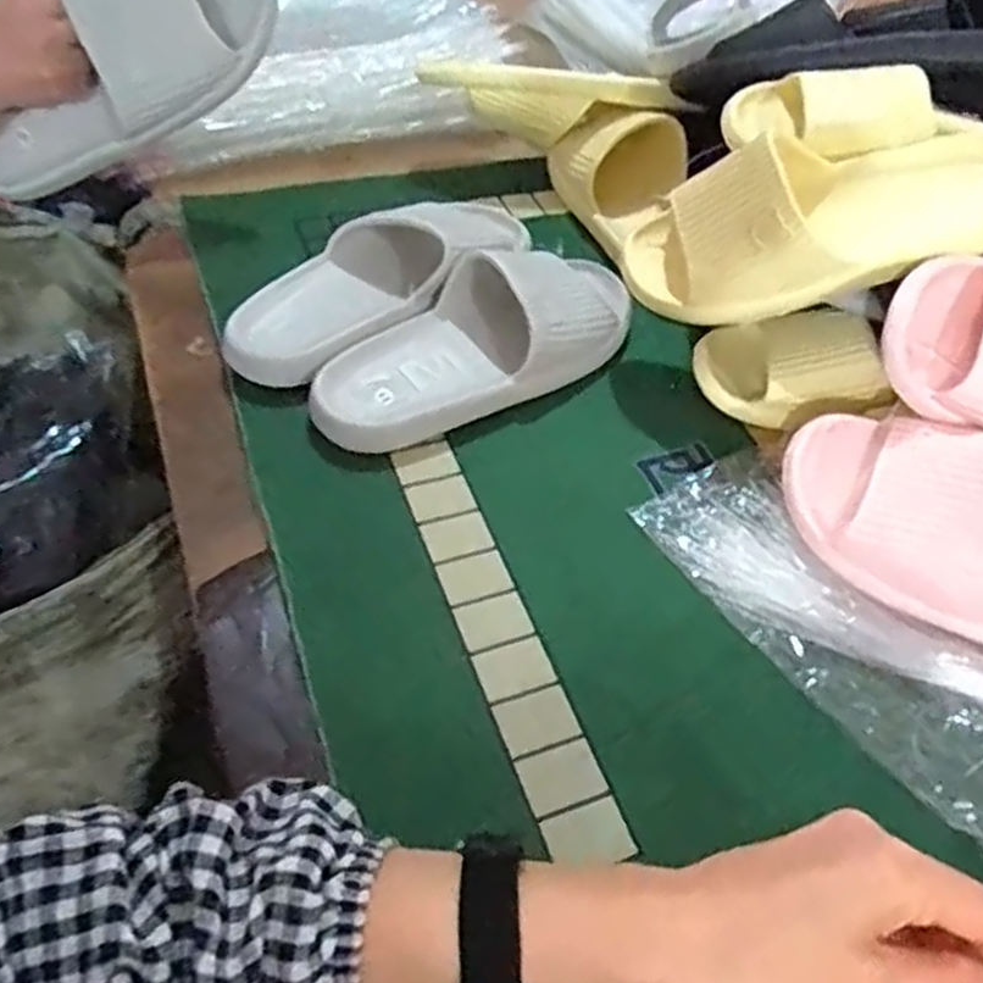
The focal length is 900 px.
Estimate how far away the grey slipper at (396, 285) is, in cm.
66.8
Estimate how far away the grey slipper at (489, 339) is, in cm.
63.0
